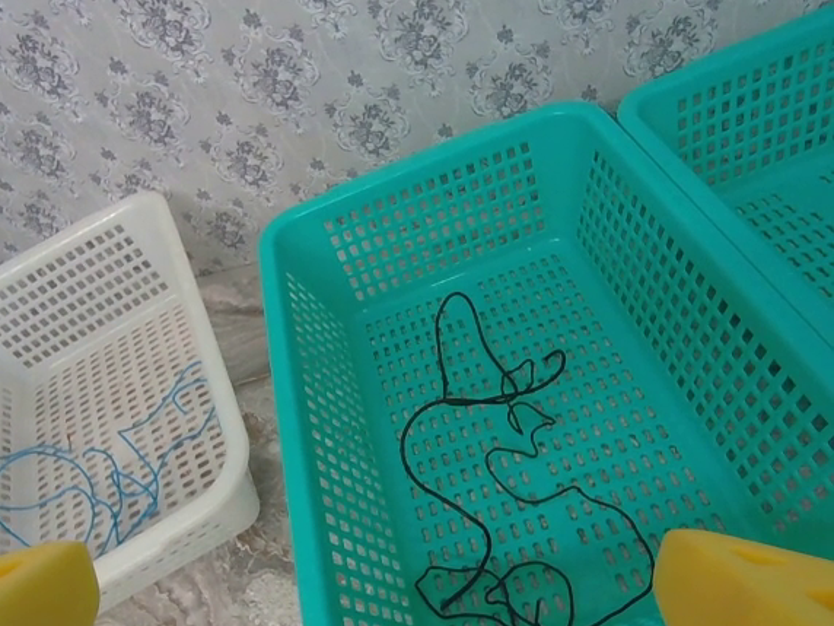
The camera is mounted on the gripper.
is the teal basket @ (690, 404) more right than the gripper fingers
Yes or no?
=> Yes.
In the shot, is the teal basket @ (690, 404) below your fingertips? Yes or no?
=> No.
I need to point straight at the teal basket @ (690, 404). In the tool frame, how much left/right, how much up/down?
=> 19.6 cm to the right; 10.7 cm down.
